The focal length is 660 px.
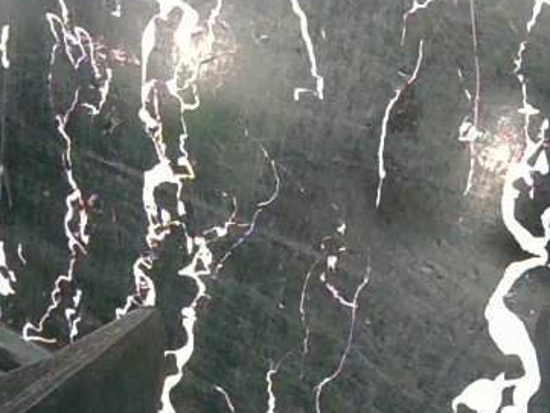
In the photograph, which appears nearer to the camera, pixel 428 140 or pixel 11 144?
pixel 428 140

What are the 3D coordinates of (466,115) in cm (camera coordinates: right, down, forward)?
(5.7, -2.7, 19.2)

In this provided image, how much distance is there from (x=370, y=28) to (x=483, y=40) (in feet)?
0.11

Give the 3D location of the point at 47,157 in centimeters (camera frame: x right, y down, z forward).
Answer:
(-8.9, -1.9, 27.8)

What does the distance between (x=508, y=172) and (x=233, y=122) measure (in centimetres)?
9.4

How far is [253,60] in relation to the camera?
22.1 centimetres

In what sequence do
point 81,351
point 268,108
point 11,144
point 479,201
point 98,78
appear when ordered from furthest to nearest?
point 11,144
point 98,78
point 268,108
point 479,201
point 81,351

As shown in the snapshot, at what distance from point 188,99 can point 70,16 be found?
0.181ft

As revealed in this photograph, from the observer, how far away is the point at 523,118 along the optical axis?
7.25 inches

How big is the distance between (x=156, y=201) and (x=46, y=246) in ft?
0.22

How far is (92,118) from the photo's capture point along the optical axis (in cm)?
26.1

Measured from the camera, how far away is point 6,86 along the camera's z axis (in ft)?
0.91

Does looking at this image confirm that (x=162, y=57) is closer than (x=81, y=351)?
No

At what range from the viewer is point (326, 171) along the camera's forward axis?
22.0 cm

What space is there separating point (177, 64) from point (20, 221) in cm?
11.1

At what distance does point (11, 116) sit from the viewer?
0.28 metres

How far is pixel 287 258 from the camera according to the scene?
237mm

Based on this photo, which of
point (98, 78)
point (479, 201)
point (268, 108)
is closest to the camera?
point (479, 201)

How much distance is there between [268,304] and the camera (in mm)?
247

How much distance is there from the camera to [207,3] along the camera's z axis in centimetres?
22.3

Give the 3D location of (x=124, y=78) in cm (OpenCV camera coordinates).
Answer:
(-5.3, -4.6, 24.8)

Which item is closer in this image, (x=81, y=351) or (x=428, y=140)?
(x=81, y=351)
